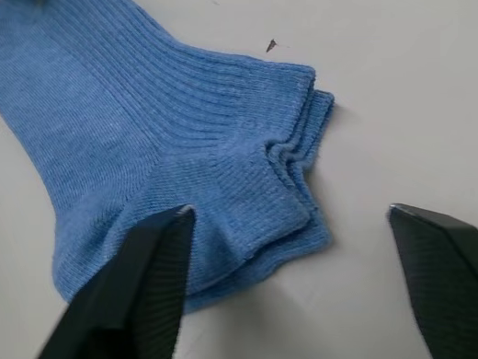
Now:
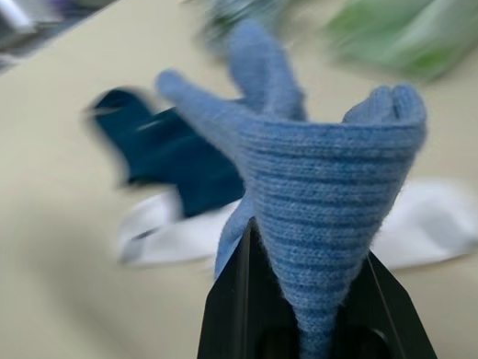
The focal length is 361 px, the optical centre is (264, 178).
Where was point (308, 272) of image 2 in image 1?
moved
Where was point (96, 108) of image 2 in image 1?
out of view
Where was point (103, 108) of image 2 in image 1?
out of view
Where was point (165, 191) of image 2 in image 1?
out of view
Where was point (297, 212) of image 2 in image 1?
moved
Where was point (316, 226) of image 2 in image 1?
moved
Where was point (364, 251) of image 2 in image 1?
on the gripper
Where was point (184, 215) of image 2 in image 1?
out of view
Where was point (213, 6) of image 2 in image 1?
out of view
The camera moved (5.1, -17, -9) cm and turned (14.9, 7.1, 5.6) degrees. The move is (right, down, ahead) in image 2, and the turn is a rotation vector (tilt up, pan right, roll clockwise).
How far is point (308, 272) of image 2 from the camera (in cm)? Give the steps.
In image 1: it moved, so can't triangulate
Depth by eye ≈ 5.7 cm
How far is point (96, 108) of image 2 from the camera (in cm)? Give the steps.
In image 1: out of view, so can't triangulate
Depth by eye ≈ 46.8 cm
